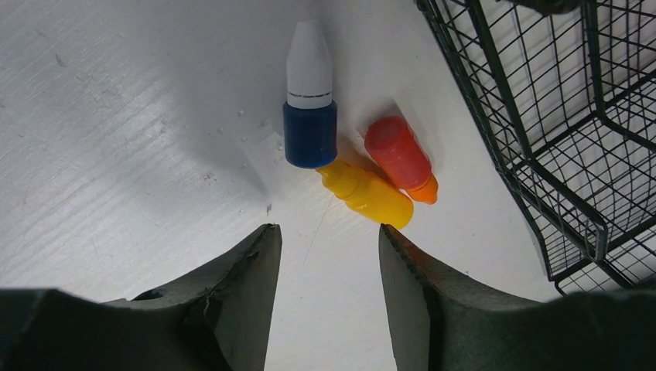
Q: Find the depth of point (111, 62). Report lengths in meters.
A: 0.104 m
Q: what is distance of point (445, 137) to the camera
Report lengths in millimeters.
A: 175 mm
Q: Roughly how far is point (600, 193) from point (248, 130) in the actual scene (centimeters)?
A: 29.0 cm
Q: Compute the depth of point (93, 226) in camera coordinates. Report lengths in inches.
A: 5.5 in
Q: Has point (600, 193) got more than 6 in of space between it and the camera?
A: Yes
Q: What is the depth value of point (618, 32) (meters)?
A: 0.164 m
